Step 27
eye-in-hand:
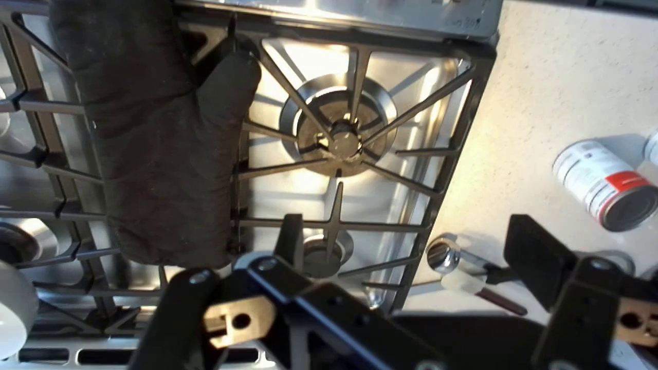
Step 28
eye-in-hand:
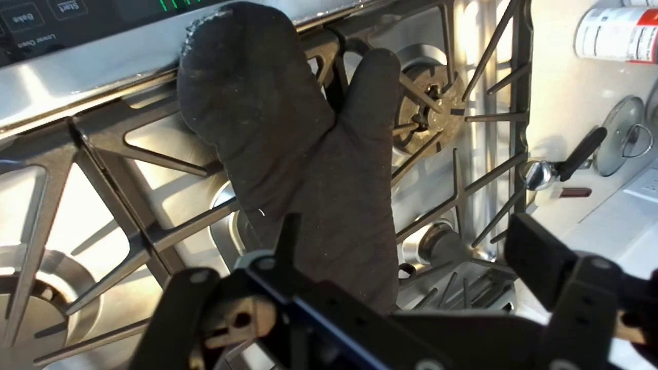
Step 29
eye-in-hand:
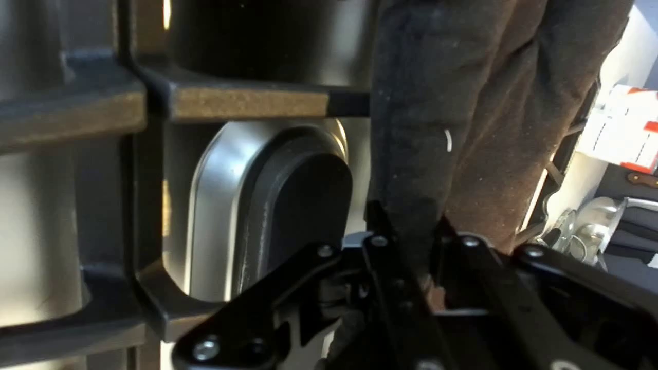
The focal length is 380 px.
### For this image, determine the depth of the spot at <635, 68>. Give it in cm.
73.1

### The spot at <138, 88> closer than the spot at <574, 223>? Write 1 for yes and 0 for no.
1

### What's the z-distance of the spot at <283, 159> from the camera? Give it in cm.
20.7

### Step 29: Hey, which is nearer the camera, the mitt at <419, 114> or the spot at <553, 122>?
mitt at <419, 114>

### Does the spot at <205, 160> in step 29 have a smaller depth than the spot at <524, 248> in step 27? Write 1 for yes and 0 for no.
0

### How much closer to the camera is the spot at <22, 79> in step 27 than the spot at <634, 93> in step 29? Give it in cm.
25.0

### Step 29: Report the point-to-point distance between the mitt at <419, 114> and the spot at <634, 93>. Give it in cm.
71.5

